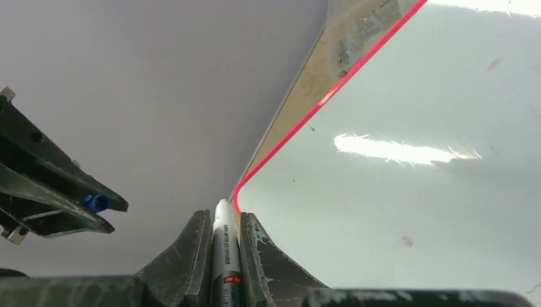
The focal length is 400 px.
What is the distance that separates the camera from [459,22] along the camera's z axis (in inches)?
14.10

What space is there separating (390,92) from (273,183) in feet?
0.530

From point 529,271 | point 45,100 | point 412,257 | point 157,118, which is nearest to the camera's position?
point 529,271

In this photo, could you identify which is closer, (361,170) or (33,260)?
(361,170)

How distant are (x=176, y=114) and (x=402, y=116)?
1.751ft

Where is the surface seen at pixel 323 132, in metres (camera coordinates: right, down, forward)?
(0.055, -0.022, 0.428)

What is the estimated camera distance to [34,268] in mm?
742

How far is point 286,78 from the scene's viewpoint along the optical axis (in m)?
0.916

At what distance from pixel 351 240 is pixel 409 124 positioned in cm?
12.9

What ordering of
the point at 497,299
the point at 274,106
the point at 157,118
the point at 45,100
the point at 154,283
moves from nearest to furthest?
the point at 497,299, the point at 154,283, the point at 45,100, the point at 157,118, the point at 274,106

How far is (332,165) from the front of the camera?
42.4 cm

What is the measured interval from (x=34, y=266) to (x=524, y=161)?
814mm

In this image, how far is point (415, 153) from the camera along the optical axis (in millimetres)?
381

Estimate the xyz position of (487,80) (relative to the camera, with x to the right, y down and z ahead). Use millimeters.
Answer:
(181, -61, 349)

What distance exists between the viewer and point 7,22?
0.626 metres

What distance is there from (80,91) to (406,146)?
591 millimetres

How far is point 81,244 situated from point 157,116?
0.305m

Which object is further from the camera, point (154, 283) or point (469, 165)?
point (469, 165)

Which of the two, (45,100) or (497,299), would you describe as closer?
(497,299)

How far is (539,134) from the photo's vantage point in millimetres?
332

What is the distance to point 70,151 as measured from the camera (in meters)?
0.726

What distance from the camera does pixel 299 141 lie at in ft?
1.453

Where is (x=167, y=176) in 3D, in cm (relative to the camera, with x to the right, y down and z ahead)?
(-22.2, 5.0, 83.5)
